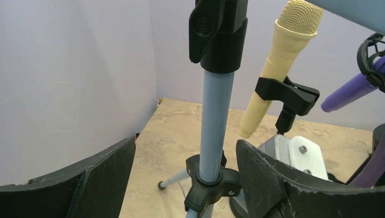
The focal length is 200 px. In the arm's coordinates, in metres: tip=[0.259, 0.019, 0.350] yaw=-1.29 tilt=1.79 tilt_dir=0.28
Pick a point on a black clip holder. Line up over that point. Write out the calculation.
Black clip holder: pixel (287, 93)
Spot straight below the gripper: (186, 187)
Error right in the image ~ 0.135 m
Error up in the image ~ 0.125 m
Image right, in the arm's axes = (cos(yaw), sin(yaw)) = (cos(-1.29), sin(-1.29)) = (0.277, -0.961)
Image up, in the arm's axes = (-sin(yaw), cos(yaw)) = (0.961, 0.277)
Move = error right * image right + error up * image up = 0.135 * (0.277, -0.961) + 0.125 * (0.961, 0.277) = (0.158, -0.095) m
Target = tip + move = (0.259, 0.019) + (0.158, -0.095) = (0.417, -0.076) m
Length of the move = sqrt(0.158**2 + (-0.095)**2) = 0.184 m
Lined up before moving (within 0.02 m)? 0.184 >= 0.02, so no
